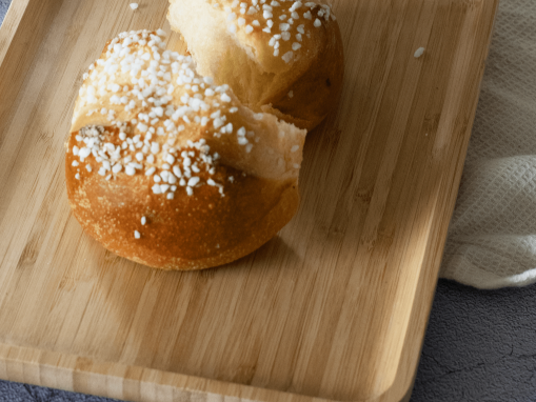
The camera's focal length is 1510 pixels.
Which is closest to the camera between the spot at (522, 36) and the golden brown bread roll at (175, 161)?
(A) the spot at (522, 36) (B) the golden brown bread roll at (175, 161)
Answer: B
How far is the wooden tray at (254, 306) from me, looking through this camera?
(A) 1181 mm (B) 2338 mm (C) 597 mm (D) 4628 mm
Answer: C
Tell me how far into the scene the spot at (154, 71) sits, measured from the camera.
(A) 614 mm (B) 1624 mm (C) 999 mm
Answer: A
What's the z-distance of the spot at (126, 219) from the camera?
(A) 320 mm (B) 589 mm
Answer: B
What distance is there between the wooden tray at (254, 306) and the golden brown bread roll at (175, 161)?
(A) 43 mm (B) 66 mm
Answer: B
